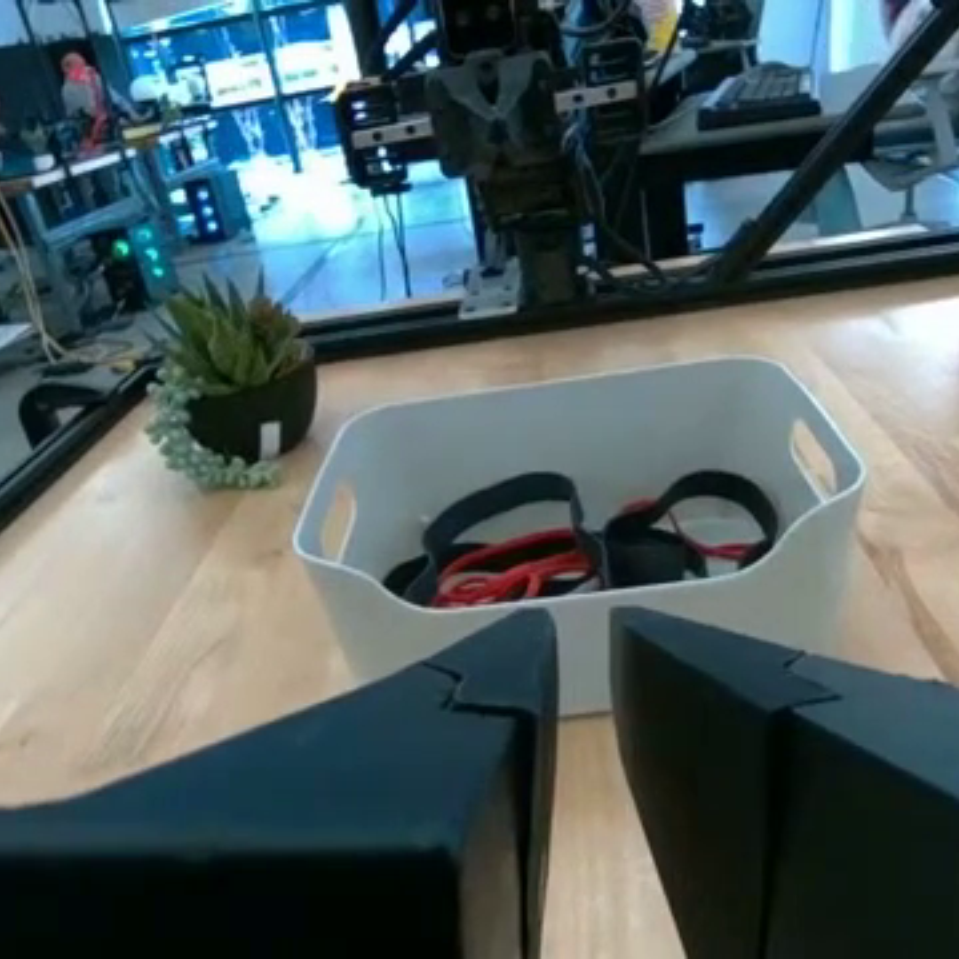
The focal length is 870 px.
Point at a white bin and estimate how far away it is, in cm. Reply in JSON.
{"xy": [653, 424], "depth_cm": 39.7}
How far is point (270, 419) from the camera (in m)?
0.55
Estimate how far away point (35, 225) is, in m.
3.79
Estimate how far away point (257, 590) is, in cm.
43.4
